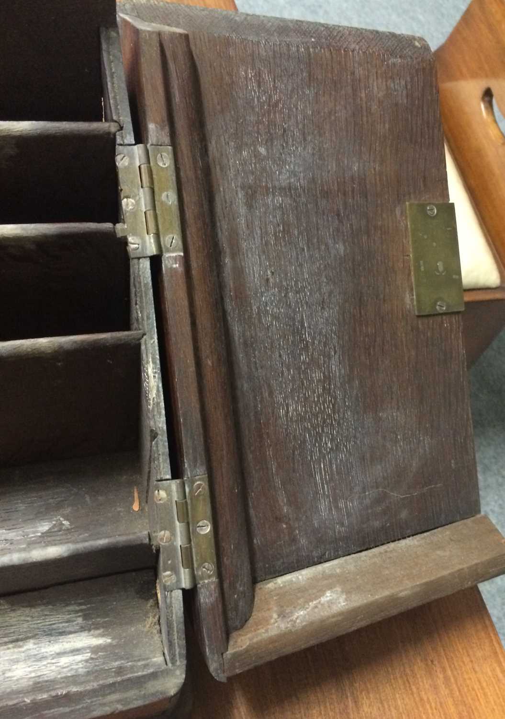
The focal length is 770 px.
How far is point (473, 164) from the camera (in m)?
0.58
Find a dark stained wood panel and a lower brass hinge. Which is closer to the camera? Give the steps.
Dark stained wood panel: at (328, 293), depth ≈ 37.3 cm
Lower brass hinge: at (184, 532), depth ≈ 32.5 cm
Compare the depths: 32.5 < 37.3
Closer to the camera: lower brass hinge
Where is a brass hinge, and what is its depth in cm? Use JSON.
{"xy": [149, 201], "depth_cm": 32.8}
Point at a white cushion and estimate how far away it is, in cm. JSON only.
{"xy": [470, 236], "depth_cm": 55.3}
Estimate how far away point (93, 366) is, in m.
0.34
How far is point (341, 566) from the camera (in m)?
0.37
